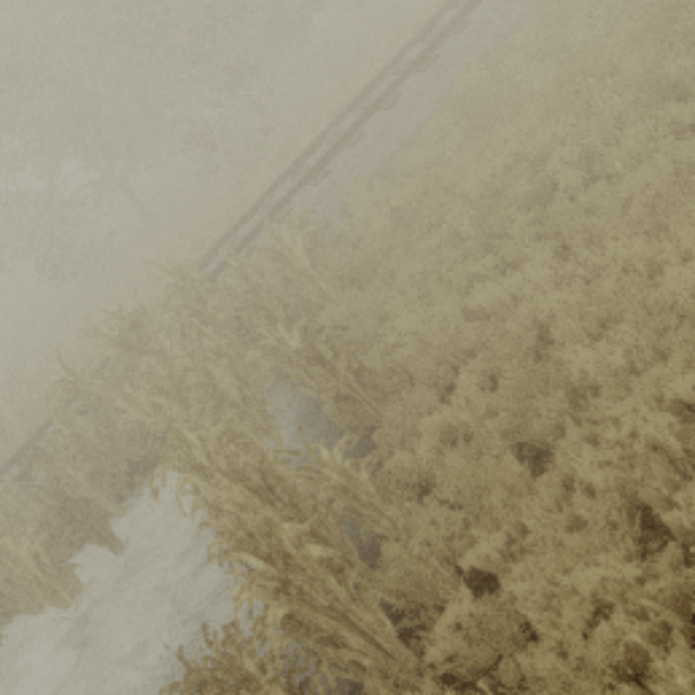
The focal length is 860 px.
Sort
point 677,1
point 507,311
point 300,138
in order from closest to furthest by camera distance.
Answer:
1. point 507,311
2. point 677,1
3. point 300,138

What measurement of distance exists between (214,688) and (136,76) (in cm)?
2367

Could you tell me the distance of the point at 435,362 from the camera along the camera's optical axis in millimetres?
9690

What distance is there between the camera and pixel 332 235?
49.2ft

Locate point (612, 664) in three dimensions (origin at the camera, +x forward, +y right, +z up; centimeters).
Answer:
(592, 159, -188)

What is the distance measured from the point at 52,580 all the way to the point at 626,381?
9.43 m

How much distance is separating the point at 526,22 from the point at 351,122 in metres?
4.30

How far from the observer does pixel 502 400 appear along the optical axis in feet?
27.6

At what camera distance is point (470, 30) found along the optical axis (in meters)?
16.3

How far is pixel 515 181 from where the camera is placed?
11.2 metres

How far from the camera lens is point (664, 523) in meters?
6.64

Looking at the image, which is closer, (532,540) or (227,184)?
(532,540)

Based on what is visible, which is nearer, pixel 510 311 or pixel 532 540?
pixel 532 540

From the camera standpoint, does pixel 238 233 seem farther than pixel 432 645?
Yes

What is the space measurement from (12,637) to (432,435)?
356 inches

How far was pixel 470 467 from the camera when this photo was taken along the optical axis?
7.53 meters

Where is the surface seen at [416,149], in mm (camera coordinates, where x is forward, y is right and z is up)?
(14951, 1152, 3561)

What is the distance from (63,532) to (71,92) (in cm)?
1479

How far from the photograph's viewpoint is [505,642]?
22.1 ft

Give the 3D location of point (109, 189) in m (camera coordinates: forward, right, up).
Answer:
(29.19, -8.48, 5.68)

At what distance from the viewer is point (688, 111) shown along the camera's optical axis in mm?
9265

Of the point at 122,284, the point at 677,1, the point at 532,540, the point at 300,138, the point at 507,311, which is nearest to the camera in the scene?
the point at 532,540

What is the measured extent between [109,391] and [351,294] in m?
4.36
